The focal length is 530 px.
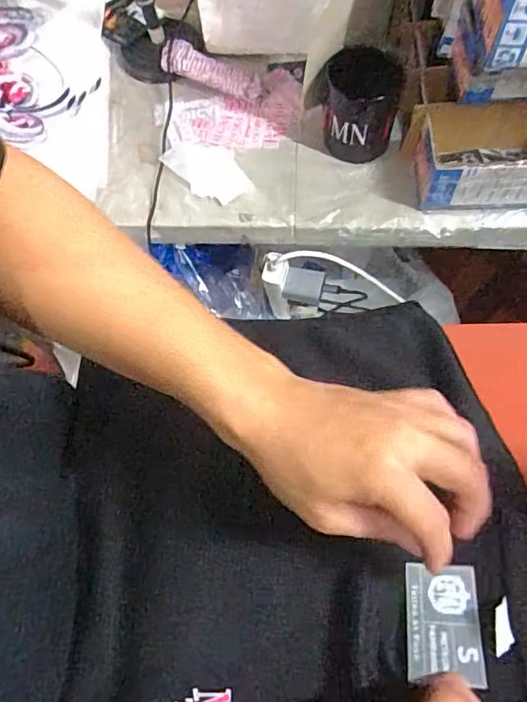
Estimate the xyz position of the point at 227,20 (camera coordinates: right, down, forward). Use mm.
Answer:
(-44, -410, 642)

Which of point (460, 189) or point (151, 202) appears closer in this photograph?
point (460, 189)

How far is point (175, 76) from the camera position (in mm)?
679

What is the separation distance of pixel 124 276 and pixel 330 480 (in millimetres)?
157

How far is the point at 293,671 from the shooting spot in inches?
12.84

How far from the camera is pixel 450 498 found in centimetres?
28.6

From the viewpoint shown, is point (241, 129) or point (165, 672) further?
point (241, 129)

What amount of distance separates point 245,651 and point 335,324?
0.759ft

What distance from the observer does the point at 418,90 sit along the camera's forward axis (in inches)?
23.17

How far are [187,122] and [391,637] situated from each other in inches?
23.80

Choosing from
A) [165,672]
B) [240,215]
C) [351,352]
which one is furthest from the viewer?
[240,215]

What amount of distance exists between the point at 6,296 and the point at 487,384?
1.070ft

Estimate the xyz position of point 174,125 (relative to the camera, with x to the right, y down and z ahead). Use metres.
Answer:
(-0.113, -0.286, 0.666)

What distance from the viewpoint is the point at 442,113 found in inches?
21.54

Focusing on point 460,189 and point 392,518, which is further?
point 460,189

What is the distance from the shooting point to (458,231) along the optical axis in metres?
0.581

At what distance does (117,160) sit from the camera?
0.655 metres

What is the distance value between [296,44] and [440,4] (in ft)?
0.584

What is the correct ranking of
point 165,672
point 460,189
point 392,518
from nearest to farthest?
point 392,518, point 165,672, point 460,189

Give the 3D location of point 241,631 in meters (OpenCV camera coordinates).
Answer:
(-0.013, 0.176, 0.338)

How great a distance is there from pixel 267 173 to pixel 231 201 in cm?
5.7

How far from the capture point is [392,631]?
32.1cm

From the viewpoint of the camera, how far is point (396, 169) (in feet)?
1.975
